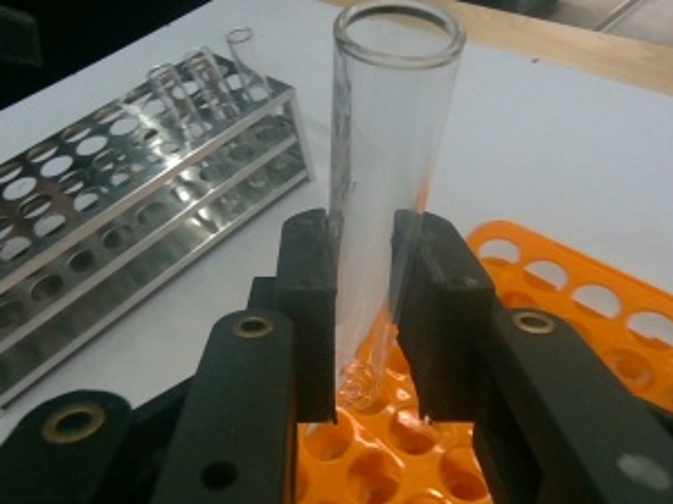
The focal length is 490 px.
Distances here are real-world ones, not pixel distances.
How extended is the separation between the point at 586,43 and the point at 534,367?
478 mm

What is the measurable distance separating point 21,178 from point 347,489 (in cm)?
25.0

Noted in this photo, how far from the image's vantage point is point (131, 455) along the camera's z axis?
6.0 cm

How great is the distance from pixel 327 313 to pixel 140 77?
49.1cm

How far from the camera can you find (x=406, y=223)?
0.079m

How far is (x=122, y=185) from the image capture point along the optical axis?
0.261m

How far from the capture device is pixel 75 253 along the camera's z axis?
273 millimetres

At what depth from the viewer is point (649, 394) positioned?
0.173 m

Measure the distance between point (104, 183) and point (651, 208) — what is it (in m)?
0.312

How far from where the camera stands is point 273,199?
1.090 feet

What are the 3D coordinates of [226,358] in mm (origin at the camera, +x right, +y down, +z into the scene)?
(-15, 15, 67)

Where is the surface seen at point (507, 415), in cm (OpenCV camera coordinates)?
(2.6, 2.5, 7.4)

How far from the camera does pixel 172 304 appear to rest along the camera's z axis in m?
0.294

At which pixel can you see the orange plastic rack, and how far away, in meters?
(642, 325), 0.196 meters

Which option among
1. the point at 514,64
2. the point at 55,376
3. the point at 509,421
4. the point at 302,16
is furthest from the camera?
the point at 302,16

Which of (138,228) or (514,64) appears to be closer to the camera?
(138,228)

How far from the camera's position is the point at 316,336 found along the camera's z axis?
80mm
